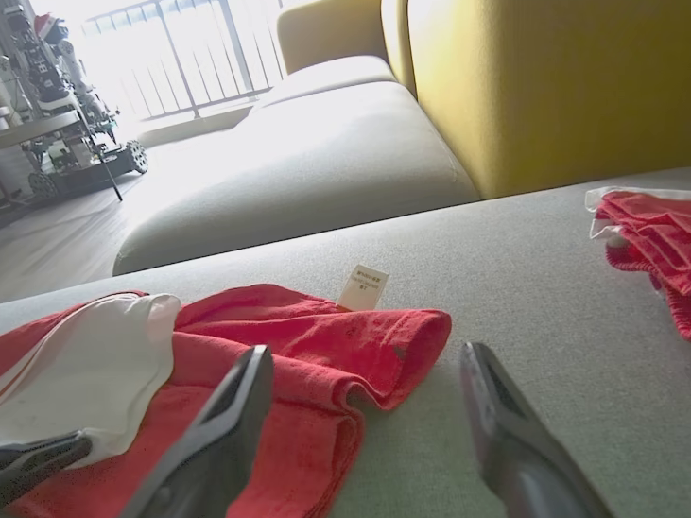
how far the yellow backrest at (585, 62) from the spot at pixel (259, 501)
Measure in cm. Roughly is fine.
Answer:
56 centimeters
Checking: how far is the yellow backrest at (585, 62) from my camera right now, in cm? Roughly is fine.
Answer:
53 centimeters
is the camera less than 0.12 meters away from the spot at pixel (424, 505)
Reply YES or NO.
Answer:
NO
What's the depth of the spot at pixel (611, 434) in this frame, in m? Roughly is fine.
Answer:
0.20 meters
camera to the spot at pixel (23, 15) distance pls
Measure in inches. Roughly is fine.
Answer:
104 inches
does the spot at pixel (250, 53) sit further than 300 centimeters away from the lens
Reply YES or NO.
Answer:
YES
